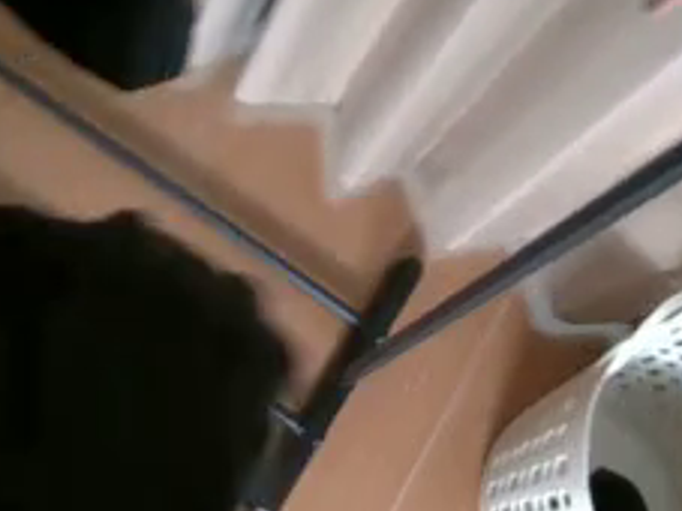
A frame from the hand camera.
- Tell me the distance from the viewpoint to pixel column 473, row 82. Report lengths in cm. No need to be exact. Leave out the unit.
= 113
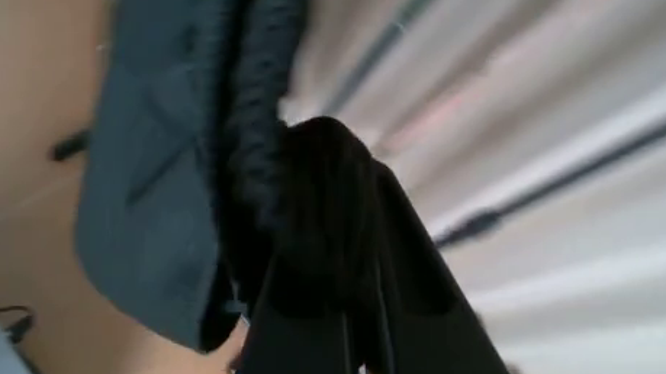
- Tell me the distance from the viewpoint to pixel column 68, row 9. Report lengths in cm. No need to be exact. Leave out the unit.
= 143
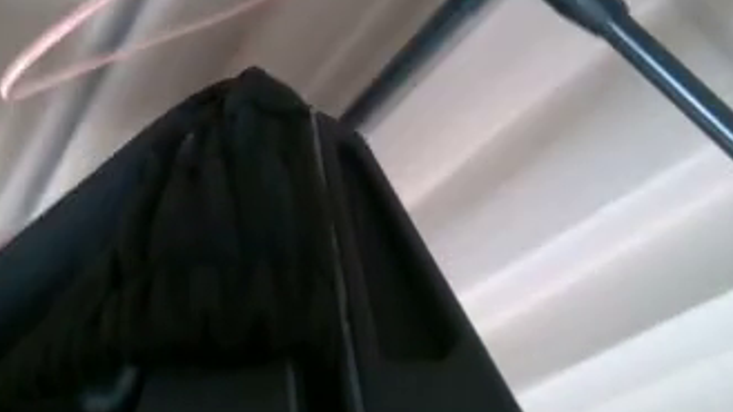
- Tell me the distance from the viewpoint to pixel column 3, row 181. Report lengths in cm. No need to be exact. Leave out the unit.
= 127
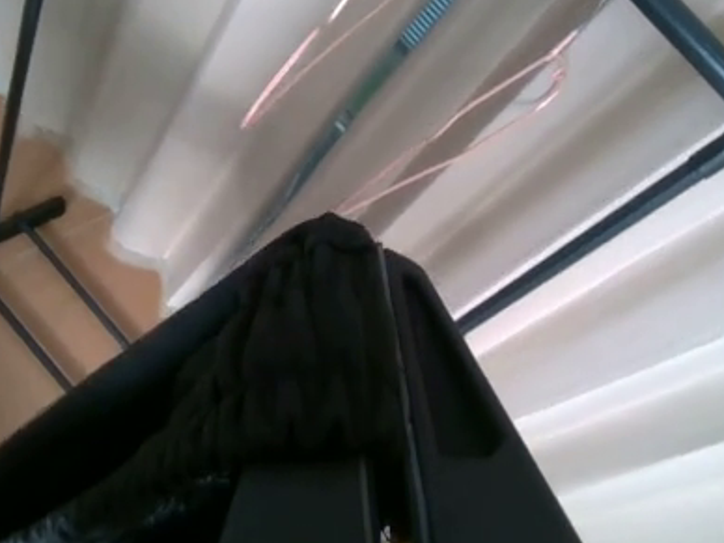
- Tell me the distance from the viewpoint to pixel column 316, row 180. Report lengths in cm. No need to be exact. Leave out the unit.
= 103
